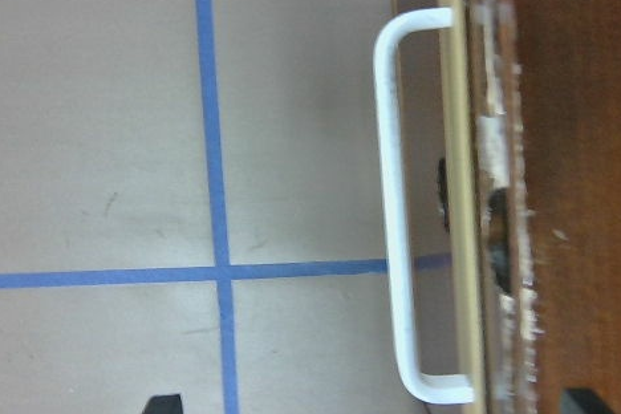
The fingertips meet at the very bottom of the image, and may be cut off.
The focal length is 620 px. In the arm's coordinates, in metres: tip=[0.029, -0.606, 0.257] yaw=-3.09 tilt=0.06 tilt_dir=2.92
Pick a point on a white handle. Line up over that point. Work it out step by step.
White handle: at (435, 388)
Going straight down, the gripper lands at: (316, 219)
Error right in the picture ~ 0.043 m
Error up in the picture ~ -0.045 m
Picture right, in the arm's axes = (cos(yaw), sin(yaw)) = (cos(-3.09), sin(-3.09)) = (-0.999, -0.052)
Picture up, in the arm's axes = (-sin(yaw), cos(yaw)) = (0.052, -0.999)
Move = error right * picture right + error up * picture up = 0.043 * (-0.999, -0.052) + (-0.045) * (0.052, -0.999) = (-0.045, 0.043) m
Goal = tip + move = (0.029, -0.606) + (-0.045, 0.043) = (-0.016, -0.563) m
Length of the move = sqrt((-0.045)**2 + 0.043**2) = 0.062 m
Already lined up (within 0.02 m)? 0.062 >= 0.02, so no
